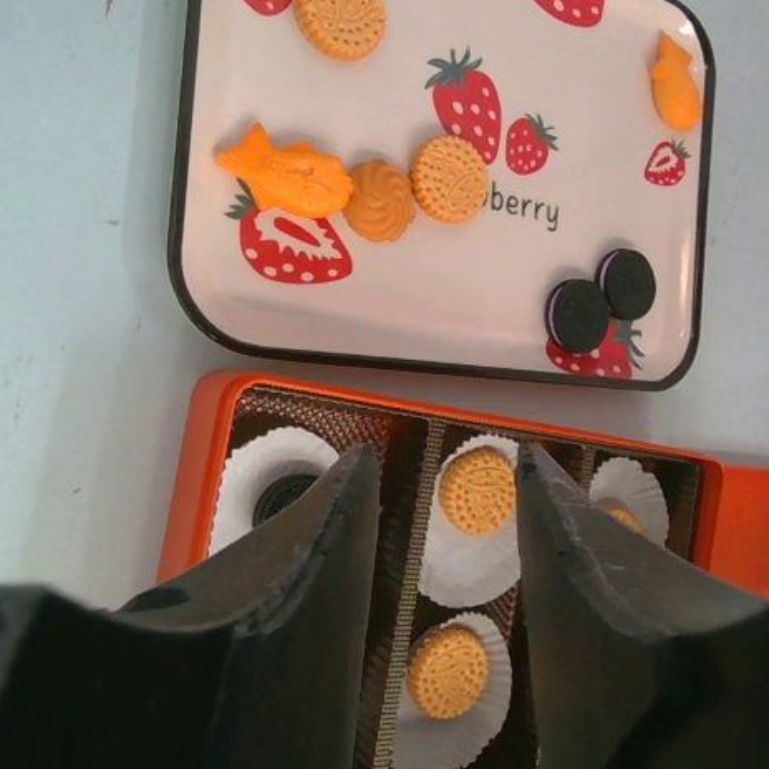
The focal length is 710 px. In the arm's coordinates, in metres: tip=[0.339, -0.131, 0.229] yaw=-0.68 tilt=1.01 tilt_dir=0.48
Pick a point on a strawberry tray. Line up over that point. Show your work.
Strawberry tray: at (509, 63)
Going straight down, the gripper lands at: (226, 422)
Gap right in the image ~ 0.176 m
Gap up in the image ~ 0.204 m
Image right, in the arm's axes = (cos(yaw), sin(yaw)) = (cos(-0.68), sin(-0.68)) = (0.778, -0.629)
Image up, in the arm's axes = (-sin(yaw), cos(yaw)) = (0.629, 0.778)
Move = gap right * image right + gap up * image up = 0.176 * (0.778, -0.629) + 0.204 * (0.629, 0.778) = (0.265, 0.048) m
Target = tip + move = (0.339, -0.131) + (0.265, 0.048) = (0.604, -0.083) m
Distance to move = sqrt(0.265**2 + 0.048**2) = 0.269 m
Already lined up (within 0.02 m)? 0.269 >= 0.02, so no
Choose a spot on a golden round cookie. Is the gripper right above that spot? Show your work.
Golden round cookie: at (446, 171)
Going straight down, the gripper lands at: (226, 422)
Gap right in the image ~ 0.125 m
Gap up in the image ~ 0.130 m
Image right, in the arm's axes = (cos(yaw), sin(yaw)) = (cos(-0.68), sin(-0.68)) = (0.778, -0.629)
Image up, in the arm's axes = (-sin(yaw), cos(yaw)) = (0.629, 0.778)
Move = gap right * image right + gap up * image up = 0.125 * (0.778, -0.629) + 0.130 * (0.629, 0.778) = (0.179, 0.023) m
Target = tip + move = (0.339, -0.131) + (0.179, 0.023) = (0.518, -0.108) m
Distance to move = sqrt(0.179**2 + 0.023**2) = 0.180 m
Lined up (within 0.02 m)? 0.180 >= 0.02, so no
